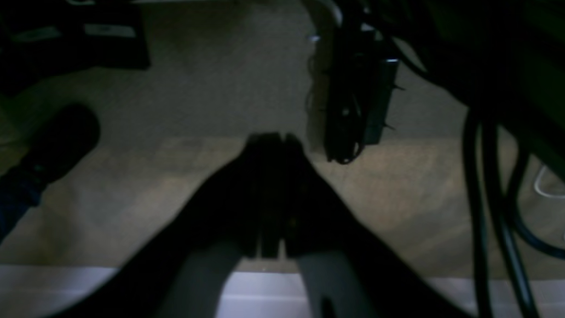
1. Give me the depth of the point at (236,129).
The range from the camera to the point at (236,129) is 0.643 metres.
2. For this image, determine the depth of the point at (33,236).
The point at (33,236) appears at a camera distance of 0.877 metres.
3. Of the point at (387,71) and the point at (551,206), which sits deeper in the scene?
Of the point at (387,71) and the point at (551,206), the more remote from the camera is the point at (551,206).
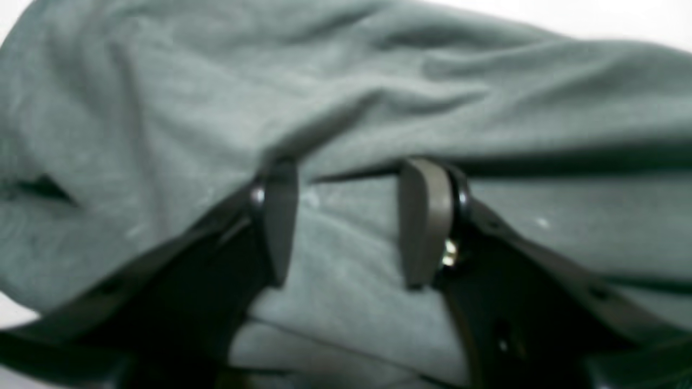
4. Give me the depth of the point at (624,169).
The range from the camera to the point at (624,169) is 0.102 metres.
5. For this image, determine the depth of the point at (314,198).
The point at (314,198) appears at a camera distance of 0.109 metres.
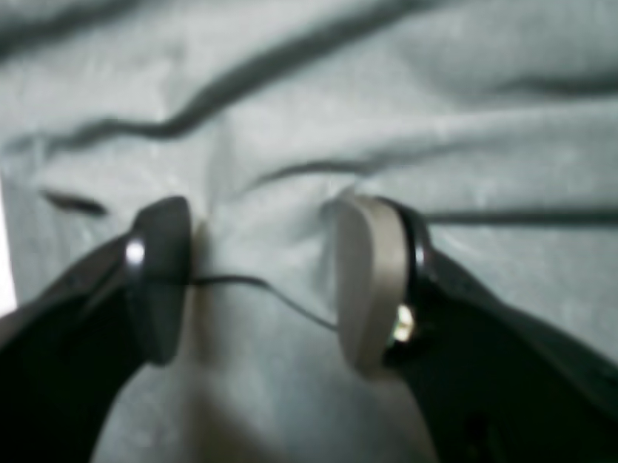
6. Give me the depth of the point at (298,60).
The range from the camera to the point at (298,60) is 0.115 metres.
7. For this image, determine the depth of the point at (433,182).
The point at (433,182) appears at a camera distance of 0.114 metres.
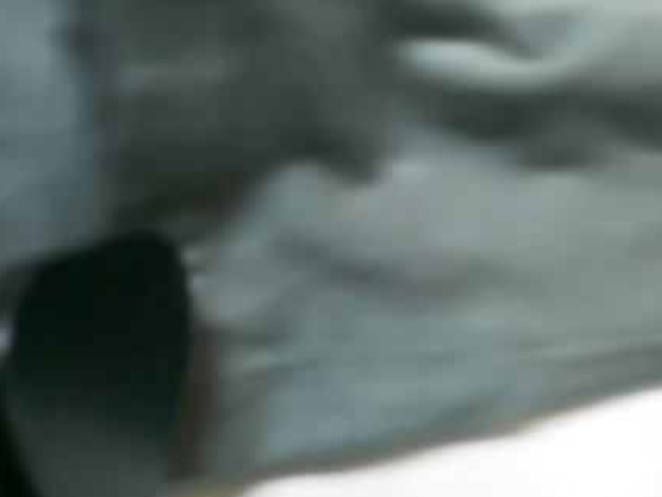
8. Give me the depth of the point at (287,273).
The range from the camera to the point at (287,273) is 0.123 metres.
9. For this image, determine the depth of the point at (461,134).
The point at (461,134) appears at a camera distance of 0.125 metres.
